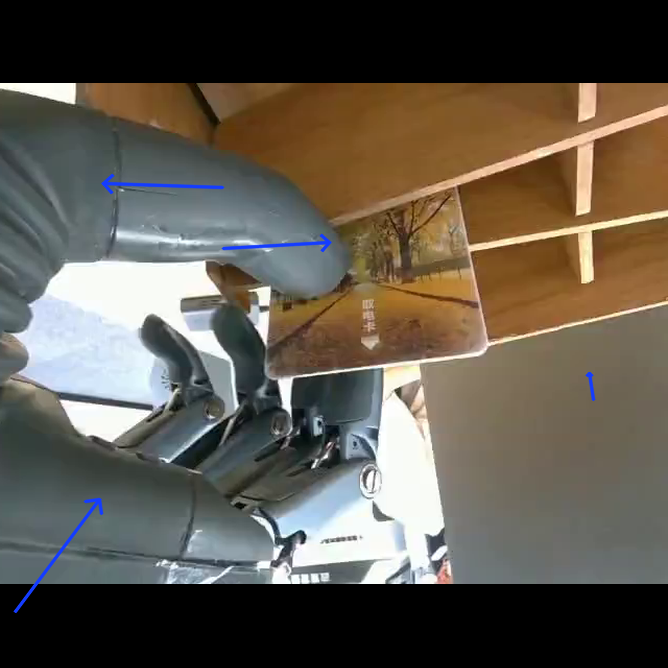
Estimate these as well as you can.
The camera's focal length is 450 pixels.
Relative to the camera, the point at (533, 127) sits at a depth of 0.108 m.
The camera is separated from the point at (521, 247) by 0.156 m.
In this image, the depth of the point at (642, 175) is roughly 0.122 m.
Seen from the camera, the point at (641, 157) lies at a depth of 0.125 m.
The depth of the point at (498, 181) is 0.142 m.
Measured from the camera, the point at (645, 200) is 0.119 m away.
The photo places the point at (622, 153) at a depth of 0.128 m.
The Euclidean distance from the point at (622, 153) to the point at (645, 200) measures 0.019 m.
